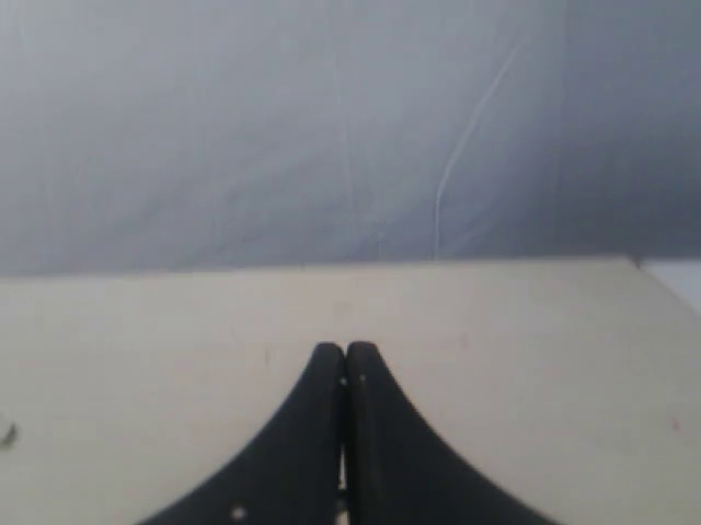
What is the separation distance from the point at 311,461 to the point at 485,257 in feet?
2.40

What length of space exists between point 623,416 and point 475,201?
0.38m

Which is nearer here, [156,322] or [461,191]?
[156,322]

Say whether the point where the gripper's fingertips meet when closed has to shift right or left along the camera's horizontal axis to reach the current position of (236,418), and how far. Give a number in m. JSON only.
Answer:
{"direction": "left", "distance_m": 0.092}

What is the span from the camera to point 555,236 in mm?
757

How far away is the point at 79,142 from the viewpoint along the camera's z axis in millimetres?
760

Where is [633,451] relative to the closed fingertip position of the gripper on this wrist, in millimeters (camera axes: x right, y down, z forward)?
(208, 122, 277)

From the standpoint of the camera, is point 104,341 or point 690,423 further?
point 104,341

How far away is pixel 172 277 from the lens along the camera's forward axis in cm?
67.5

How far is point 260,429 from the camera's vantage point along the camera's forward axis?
0.43 metres

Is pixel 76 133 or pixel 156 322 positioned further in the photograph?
pixel 76 133

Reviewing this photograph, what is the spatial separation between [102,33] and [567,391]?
27.20 inches

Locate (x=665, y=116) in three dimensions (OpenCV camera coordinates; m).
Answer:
(0.407, -0.160, 0.701)

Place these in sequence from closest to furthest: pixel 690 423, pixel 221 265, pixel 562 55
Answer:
pixel 690 423 → pixel 562 55 → pixel 221 265

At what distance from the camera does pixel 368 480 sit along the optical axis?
6.9 cm

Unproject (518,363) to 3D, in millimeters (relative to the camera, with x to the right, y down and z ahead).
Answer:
(154, 112, 493)

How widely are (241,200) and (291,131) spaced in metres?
0.12

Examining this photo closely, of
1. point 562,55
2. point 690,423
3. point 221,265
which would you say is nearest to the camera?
point 690,423

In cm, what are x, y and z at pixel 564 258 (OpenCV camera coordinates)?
(30.4, 2.5, 76.5)

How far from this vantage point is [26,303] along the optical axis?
0.63 metres

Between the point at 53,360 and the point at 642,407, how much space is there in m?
0.53

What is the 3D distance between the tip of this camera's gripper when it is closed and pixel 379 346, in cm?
41.3

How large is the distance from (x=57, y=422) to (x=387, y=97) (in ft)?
1.73

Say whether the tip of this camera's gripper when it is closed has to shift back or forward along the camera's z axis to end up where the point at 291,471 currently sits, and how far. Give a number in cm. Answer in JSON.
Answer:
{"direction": "back", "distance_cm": 5.1}

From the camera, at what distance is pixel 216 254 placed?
0.80 m

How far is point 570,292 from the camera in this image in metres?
0.60

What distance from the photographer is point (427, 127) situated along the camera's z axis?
0.73 m
